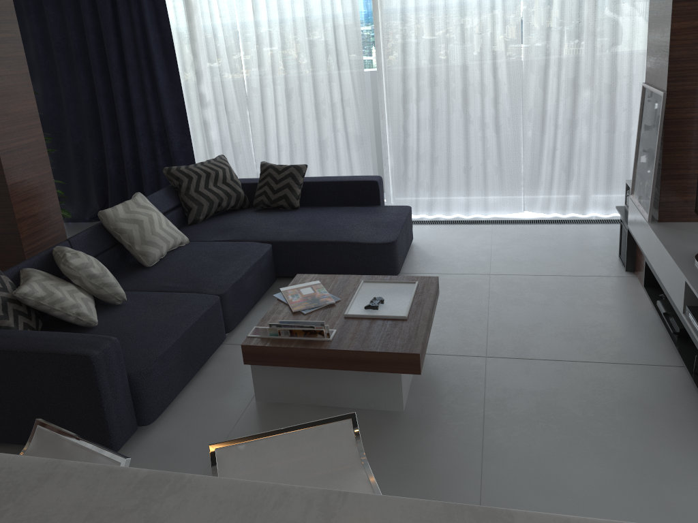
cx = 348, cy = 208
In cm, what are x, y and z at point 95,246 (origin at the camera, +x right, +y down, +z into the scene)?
(-156, 24, 371)

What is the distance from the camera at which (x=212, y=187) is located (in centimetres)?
472

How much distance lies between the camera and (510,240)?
462 centimetres

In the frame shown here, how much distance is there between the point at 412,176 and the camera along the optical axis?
5.29 m

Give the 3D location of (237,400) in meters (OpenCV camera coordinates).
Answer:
(-0.53, 0.92, 2.87)

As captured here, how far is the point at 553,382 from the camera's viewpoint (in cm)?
280

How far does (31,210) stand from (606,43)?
4.52 metres

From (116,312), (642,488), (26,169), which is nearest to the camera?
(642,488)

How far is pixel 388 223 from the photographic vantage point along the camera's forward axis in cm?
429

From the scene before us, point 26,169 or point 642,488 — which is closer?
point 642,488

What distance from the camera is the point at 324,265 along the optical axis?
410cm

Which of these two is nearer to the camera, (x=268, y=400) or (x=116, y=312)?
(x=268, y=400)

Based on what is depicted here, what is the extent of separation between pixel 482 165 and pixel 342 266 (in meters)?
1.72

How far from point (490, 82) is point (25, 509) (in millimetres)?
4405

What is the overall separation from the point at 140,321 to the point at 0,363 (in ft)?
2.20

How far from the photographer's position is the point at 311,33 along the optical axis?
512cm

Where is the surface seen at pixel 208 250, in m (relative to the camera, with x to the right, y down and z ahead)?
(-0.93, 0.29, 3.99)

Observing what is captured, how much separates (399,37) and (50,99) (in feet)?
11.4

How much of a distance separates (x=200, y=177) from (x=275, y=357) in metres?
2.39

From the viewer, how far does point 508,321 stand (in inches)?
133

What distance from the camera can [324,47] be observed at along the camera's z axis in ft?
16.9

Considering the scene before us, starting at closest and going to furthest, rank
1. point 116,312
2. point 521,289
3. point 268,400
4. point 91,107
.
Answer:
point 268,400 < point 116,312 < point 521,289 < point 91,107

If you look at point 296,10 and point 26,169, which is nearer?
point 26,169
